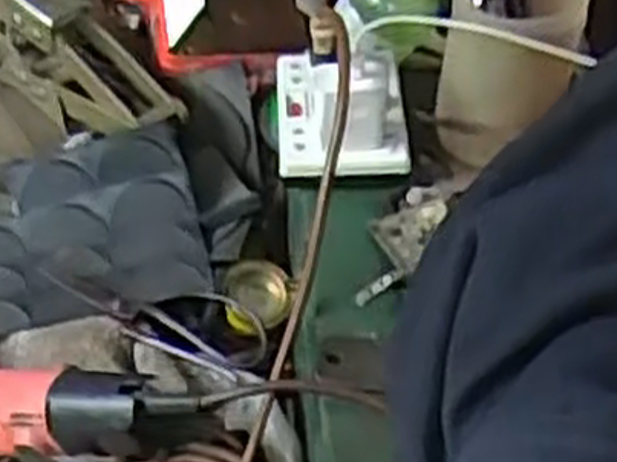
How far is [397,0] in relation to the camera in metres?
0.753

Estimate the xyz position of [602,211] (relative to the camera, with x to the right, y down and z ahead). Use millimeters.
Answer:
(59, -4, 255)

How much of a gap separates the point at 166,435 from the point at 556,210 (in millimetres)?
475

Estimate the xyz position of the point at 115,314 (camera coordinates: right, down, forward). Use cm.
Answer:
(-12.8, 5.5, 76.9)

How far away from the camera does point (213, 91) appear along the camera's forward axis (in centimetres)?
81.4

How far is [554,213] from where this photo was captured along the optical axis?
10.15 inches

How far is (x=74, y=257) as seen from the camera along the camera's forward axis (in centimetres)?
79.0

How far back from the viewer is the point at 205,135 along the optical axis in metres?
0.809

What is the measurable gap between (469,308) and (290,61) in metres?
0.506

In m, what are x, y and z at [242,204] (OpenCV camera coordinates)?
(-0.046, -0.019, 0.815)

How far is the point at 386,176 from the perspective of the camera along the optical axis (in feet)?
2.379

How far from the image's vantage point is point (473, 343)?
26.0 cm

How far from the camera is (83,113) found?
80.9 cm

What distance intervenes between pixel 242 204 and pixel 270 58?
10.0cm

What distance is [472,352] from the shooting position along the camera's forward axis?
0.259 m
